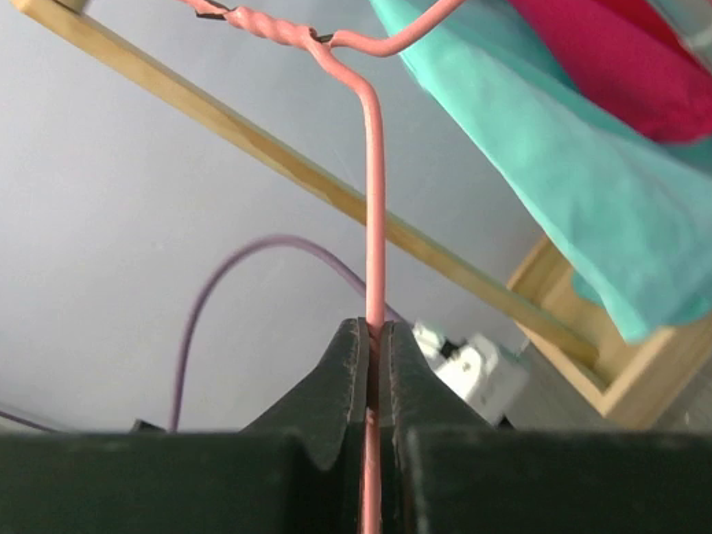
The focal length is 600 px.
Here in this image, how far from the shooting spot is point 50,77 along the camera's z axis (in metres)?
0.569

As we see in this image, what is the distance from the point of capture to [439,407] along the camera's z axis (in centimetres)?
8.8

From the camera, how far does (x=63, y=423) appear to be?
0.720 m

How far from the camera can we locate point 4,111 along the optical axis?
22.63 inches

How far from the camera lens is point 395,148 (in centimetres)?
64.6

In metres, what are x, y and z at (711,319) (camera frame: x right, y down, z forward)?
(0.294, 0.043, 0.475)

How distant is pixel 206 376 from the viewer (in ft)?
2.378

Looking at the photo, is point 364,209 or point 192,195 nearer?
point 364,209

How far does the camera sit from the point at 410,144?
647 millimetres

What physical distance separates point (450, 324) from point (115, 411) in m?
0.420

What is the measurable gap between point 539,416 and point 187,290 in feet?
1.348

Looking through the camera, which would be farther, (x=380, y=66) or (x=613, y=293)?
(x=380, y=66)

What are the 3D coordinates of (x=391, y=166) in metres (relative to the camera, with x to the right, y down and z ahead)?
(0.040, -0.111, 0.653)

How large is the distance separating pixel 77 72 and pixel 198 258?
0.218 meters

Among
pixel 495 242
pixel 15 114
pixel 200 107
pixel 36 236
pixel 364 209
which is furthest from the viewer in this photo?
pixel 495 242

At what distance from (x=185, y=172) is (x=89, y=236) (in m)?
0.124

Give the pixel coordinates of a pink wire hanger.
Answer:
(371, 199)

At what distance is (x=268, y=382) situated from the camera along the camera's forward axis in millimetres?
740
